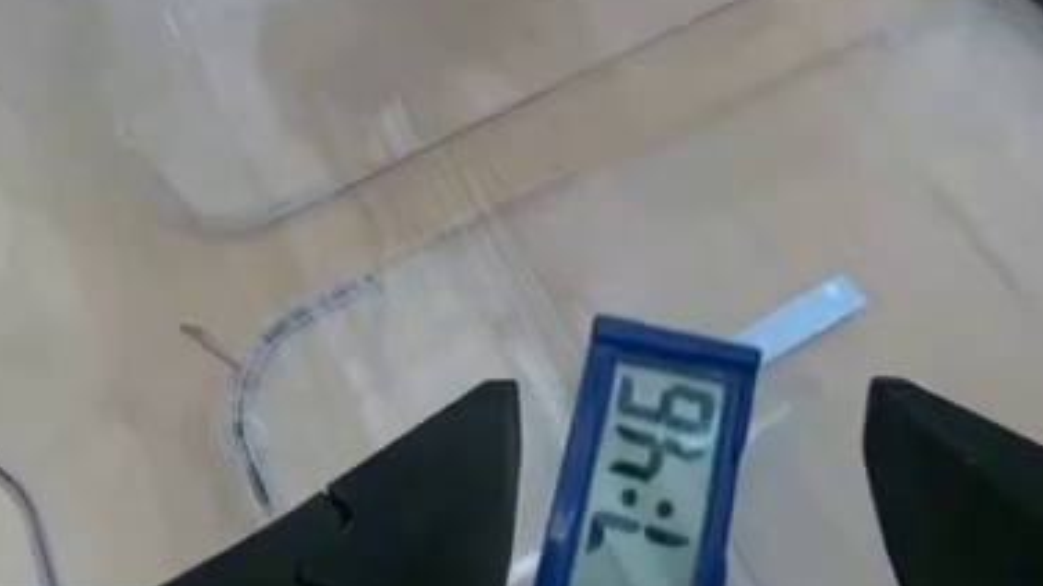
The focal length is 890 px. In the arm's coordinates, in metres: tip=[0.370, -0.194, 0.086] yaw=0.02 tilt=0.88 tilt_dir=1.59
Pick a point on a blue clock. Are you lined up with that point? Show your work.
Blue clock: pixel (651, 485)
Spot straight below the gripper: (664, 528)
Offset right in the image ≈ -0.003 m
Offset up in the image ≈ 0.008 m
Image right, in the arm's axes = (cos(yaw), sin(yaw)) = (cos(0.02), sin(0.02)) = (1.000, 0.020)
Image up, in the arm's axes = (-sin(yaw), cos(yaw)) = (-0.020, 1.000)
Move = offset right × image right + offset up × image up = -0.003 × (1.000, 0.020) + 0.008 × (-0.020, 1.000) = (-0.003, 0.008) m
Goal = tip + move = (0.370, -0.194) + (-0.003, 0.008) = (0.367, -0.186) m
Distance to move = √((-0.003)² + 0.008²) = 0.009 m
Lined up (within 0.02 m)? 0.009 < 0.02, so yes
